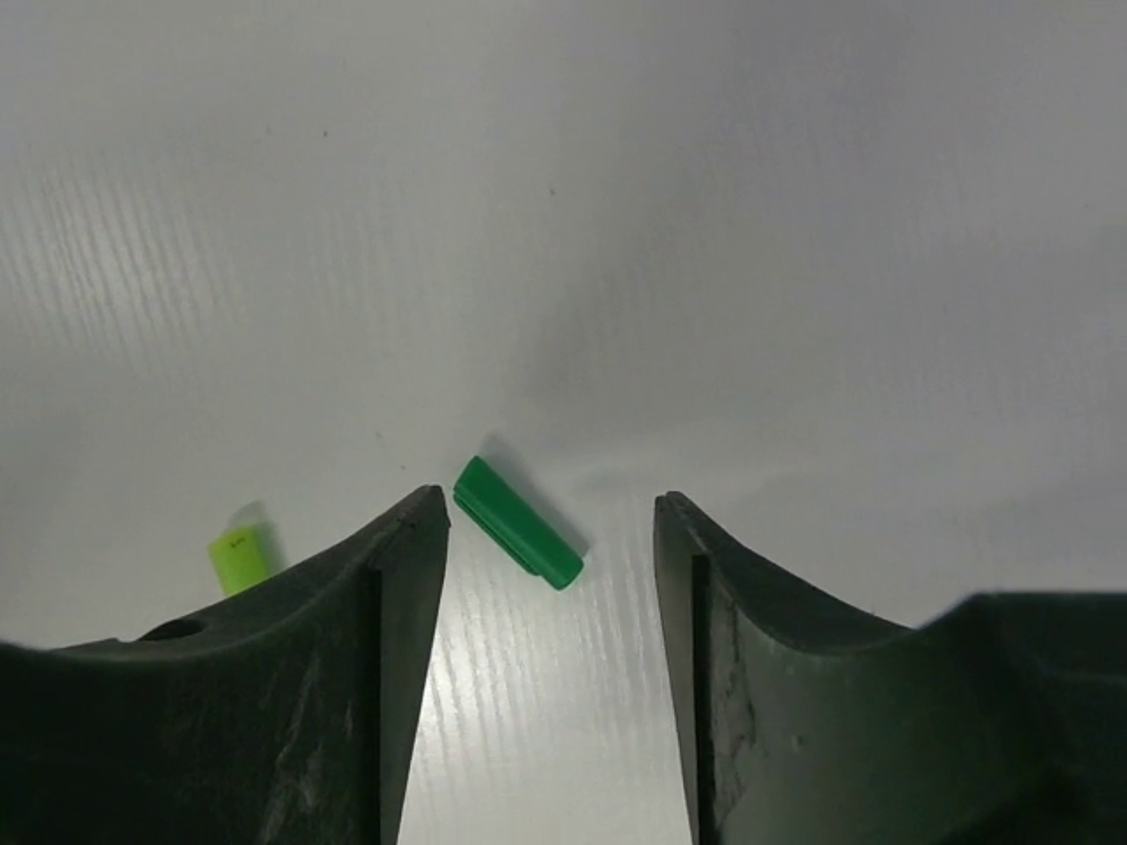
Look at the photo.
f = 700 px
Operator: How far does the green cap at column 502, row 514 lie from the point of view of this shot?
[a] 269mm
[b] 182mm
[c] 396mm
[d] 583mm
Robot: b
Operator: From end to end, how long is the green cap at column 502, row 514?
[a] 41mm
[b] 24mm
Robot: a
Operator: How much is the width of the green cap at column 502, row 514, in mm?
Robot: 13mm
